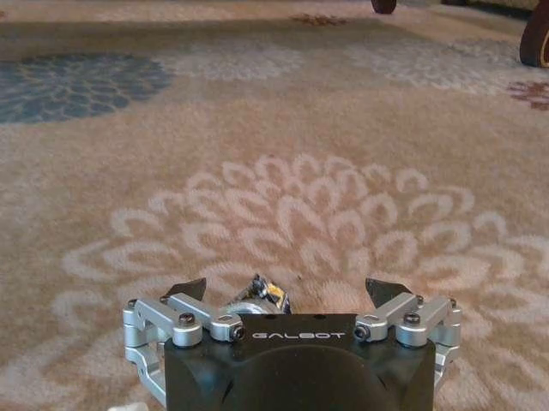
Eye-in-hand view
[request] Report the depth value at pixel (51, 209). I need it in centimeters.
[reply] 33.4 centimeters
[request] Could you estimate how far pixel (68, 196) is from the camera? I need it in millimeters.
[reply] 351 millimeters
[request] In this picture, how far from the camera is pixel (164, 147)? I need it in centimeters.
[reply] 43.7 centimeters
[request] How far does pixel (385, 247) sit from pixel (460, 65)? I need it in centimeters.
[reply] 69.7 centimeters
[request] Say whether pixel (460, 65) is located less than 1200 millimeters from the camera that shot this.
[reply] Yes
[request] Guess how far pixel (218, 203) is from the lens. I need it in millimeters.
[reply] 352 millimeters
